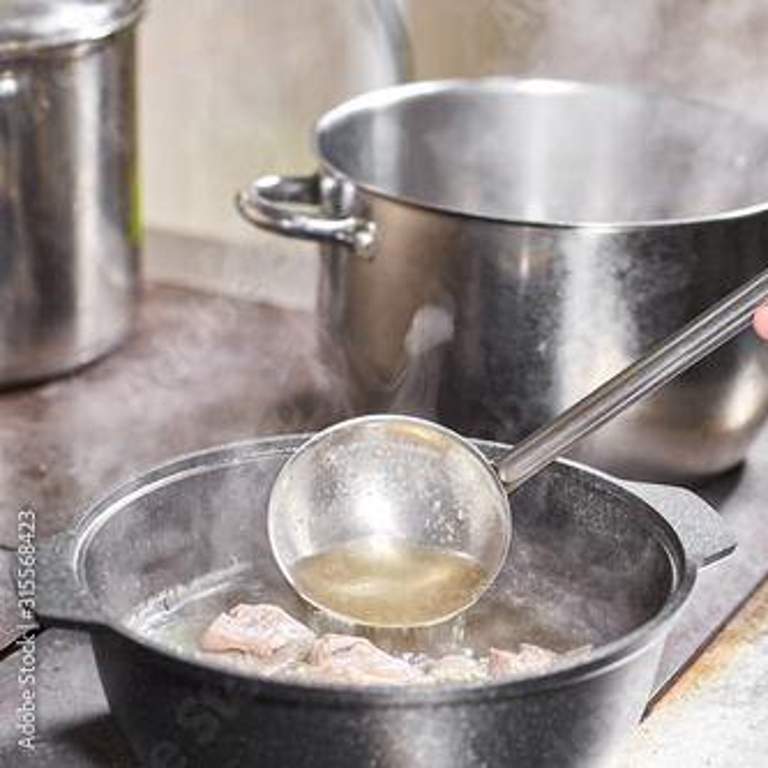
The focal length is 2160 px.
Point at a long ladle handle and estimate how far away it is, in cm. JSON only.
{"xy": [711, 326], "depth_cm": 102.3}
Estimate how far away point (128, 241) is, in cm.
133.3
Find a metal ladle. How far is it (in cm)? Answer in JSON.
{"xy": [455, 497], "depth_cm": 103.6}
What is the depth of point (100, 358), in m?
1.353
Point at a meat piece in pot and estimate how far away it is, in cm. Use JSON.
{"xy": [356, 663], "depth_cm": 95.4}
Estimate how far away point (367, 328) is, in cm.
118.6
